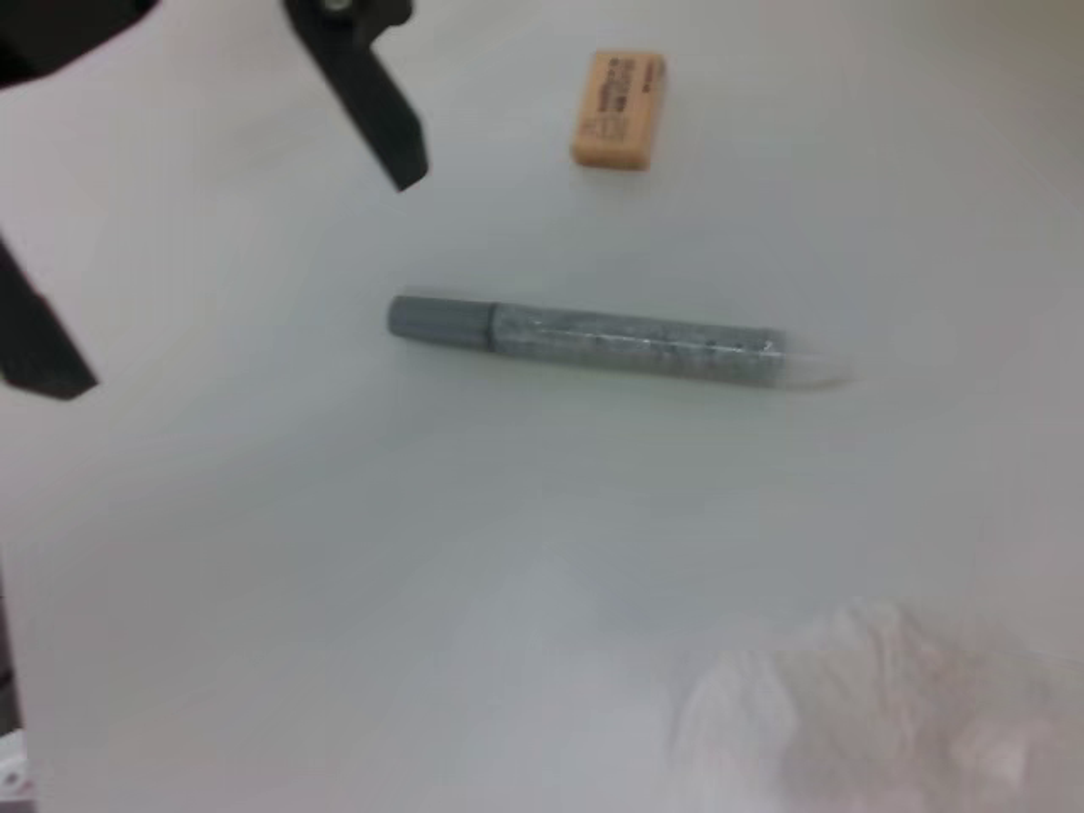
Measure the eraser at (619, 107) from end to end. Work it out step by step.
Physical size ~ 3.4 cm
Edges: (608, 166), (630, 51)
Size in pixels = sqrt((630 - 608)**2 + (166 - 51)**2) = 117 px
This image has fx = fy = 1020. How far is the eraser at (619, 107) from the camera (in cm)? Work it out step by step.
Distance from the camera = focal length * physical size / size in pixels = 1020 * 3.4 / 117 = 29.6 cm
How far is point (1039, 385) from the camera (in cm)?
25.7
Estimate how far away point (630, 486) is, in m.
0.275
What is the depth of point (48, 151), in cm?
36.3
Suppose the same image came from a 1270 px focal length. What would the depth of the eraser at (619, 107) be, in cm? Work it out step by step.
Distance from the camera = focal length * physical size / size in pixels = 1270 * 3.4 / 117 = 36.9 cm
